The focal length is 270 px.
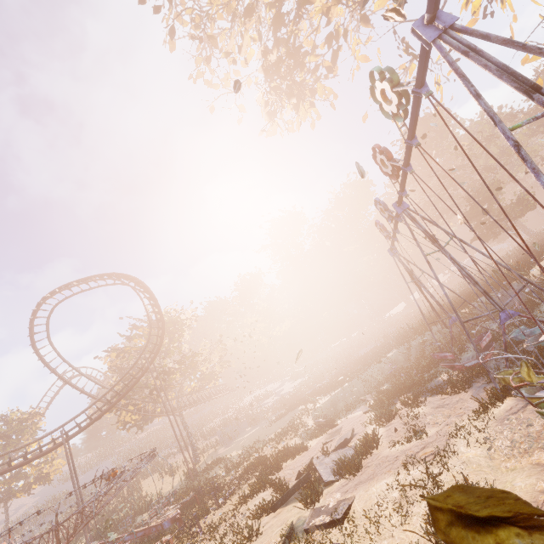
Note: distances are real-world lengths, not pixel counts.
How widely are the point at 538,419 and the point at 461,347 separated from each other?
28.4 feet

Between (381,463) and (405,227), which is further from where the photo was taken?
(405,227)

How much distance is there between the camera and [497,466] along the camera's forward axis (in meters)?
5.59

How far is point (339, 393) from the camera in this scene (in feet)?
64.2

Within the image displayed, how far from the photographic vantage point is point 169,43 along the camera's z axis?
16.0 meters

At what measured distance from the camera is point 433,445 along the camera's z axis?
726 cm

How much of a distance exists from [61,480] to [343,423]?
2684 inches

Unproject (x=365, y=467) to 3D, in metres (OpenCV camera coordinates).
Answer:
(2.91, 6.13, 8.52)

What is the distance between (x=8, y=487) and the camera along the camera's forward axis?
33.8 m

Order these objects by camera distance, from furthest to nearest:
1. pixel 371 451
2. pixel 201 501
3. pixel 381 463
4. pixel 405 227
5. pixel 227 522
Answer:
pixel 405 227 → pixel 201 501 → pixel 227 522 → pixel 371 451 → pixel 381 463

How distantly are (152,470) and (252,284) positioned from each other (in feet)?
139

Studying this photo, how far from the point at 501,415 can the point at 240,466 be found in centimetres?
1802

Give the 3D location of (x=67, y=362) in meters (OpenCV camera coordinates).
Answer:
(-22.55, 9.98, 30.00)

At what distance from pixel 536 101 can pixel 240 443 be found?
3454 centimetres

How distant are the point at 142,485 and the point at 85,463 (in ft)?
124

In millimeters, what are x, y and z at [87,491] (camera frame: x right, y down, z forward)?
(-29113, 34761, 43031)

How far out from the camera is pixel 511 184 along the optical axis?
57656 mm

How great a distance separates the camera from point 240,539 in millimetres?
8656

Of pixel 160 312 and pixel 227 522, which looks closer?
pixel 227 522

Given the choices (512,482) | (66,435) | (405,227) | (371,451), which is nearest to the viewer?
(512,482)

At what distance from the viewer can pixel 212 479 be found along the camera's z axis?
774 inches

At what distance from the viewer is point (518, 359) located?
9.53 m

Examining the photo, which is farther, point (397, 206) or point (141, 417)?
point (141, 417)
